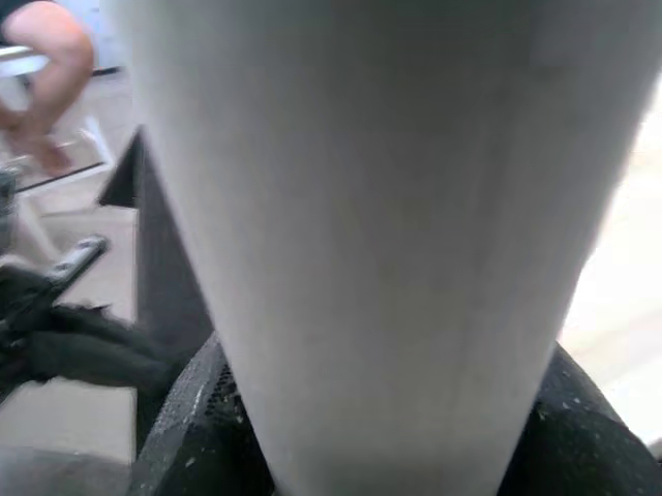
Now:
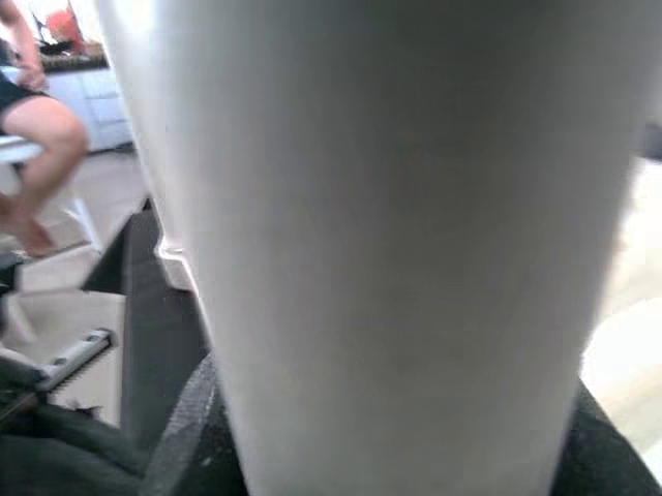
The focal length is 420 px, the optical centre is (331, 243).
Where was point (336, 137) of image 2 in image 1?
out of view
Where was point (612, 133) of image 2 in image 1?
out of view
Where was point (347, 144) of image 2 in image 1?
out of view
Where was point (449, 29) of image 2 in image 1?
out of view
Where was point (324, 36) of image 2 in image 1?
out of view
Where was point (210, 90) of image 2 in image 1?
out of view
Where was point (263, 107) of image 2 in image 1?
out of view
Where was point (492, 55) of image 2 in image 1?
out of view
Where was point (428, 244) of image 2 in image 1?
out of view
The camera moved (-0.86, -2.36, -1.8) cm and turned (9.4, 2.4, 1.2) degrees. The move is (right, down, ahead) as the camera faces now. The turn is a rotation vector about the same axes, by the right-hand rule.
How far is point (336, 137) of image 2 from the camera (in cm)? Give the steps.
Same point in image 1: out of view, so can't triangulate
Depth by eye ~ 4.3 cm
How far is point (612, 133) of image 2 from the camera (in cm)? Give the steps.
Same point in image 1: out of view, so can't triangulate
Depth by eye ~ 4.5 cm
